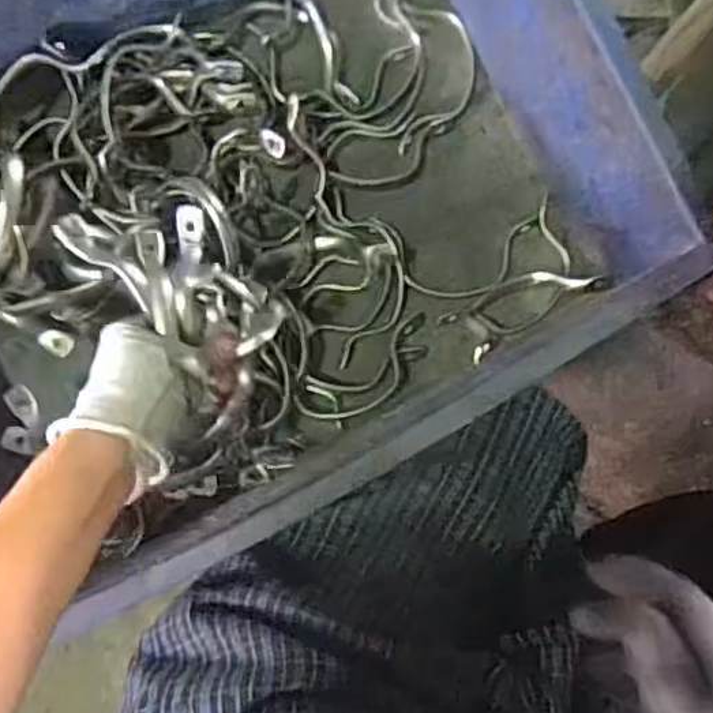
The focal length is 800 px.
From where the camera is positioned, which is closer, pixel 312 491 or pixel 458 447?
pixel 312 491

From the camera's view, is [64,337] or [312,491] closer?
[312,491]

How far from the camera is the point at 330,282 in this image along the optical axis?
0.601m

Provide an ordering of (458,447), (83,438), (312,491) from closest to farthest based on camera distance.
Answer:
(83,438), (312,491), (458,447)

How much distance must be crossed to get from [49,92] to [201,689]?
43.2 centimetres

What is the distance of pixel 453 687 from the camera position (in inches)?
18.03

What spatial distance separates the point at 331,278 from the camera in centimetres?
60.4

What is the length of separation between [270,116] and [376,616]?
0.374 metres

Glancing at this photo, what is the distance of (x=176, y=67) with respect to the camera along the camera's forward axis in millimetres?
585

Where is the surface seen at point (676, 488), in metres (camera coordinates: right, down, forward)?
(0.442, 0.189, 1.112)

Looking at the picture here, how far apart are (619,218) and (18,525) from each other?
1.356ft

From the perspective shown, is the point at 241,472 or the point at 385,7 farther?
the point at 385,7

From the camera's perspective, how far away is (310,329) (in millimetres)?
588

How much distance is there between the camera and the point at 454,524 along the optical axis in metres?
0.503

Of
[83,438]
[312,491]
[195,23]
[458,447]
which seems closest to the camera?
[83,438]

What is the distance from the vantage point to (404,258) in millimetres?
604

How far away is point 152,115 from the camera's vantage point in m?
0.596

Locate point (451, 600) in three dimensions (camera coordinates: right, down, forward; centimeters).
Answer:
(5.8, 15.3, 48.3)

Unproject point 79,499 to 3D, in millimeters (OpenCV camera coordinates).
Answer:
(-134, 70, 376)

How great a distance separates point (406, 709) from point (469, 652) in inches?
2.00

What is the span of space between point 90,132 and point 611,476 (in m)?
0.836

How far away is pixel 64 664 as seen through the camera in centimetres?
102.8

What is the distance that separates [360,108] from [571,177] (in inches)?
6.41
